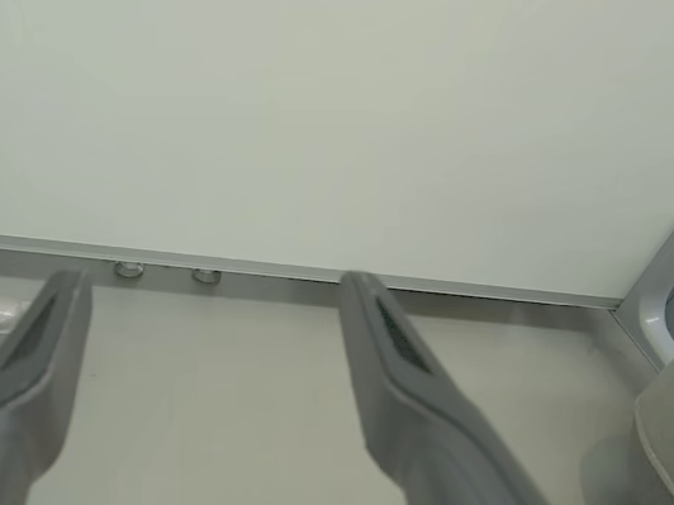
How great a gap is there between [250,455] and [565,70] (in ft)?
1.647

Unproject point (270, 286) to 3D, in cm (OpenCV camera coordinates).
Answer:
(-9.0, 4.5, 84.4)

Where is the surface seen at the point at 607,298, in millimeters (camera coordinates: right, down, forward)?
(351, 60, 904)

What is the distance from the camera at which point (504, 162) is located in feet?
2.390

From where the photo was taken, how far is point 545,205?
780 mm

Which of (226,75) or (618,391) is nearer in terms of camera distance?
(226,75)

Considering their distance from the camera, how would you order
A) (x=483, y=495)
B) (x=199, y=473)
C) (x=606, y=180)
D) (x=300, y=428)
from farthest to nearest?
(x=606, y=180) → (x=300, y=428) → (x=199, y=473) → (x=483, y=495)

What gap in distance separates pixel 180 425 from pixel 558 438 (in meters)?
0.441

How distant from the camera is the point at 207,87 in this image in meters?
0.592

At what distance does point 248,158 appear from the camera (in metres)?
0.652

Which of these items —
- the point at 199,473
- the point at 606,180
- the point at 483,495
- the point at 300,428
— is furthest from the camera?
the point at 606,180

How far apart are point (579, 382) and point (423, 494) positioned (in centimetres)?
85.5

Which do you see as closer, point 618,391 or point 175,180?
point 175,180

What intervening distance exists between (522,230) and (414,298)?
18.1 centimetres

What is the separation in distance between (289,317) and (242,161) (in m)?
0.243

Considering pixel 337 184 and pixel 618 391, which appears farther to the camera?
pixel 618 391

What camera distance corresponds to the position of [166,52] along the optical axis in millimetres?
560

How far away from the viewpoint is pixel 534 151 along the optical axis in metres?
0.729

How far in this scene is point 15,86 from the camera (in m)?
0.541

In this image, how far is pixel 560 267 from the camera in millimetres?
850

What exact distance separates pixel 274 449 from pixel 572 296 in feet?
1.534

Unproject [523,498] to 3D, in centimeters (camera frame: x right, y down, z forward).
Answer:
(2.0, 2.6, 7.1)

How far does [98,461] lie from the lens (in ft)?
1.832
